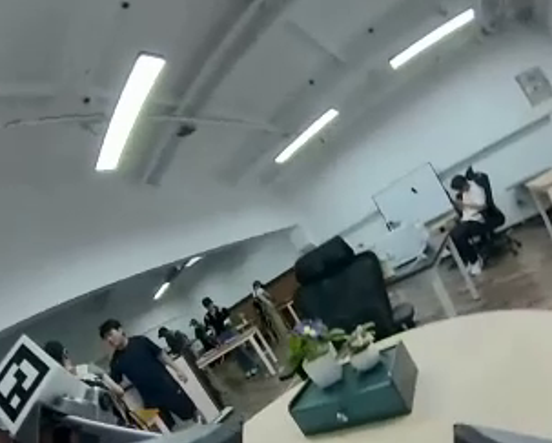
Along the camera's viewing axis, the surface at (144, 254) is 3.7 m out.
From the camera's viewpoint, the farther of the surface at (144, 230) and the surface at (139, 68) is the surface at (144, 230).
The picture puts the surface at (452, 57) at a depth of 3.7 m.
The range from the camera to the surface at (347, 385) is 0.4 m.
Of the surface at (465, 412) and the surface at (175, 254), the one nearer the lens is the surface at (465, 412).
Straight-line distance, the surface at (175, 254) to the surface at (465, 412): 4.1 m.
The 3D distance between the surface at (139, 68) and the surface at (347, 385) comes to 2.3 m.
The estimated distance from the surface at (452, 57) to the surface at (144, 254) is 5.5 m.
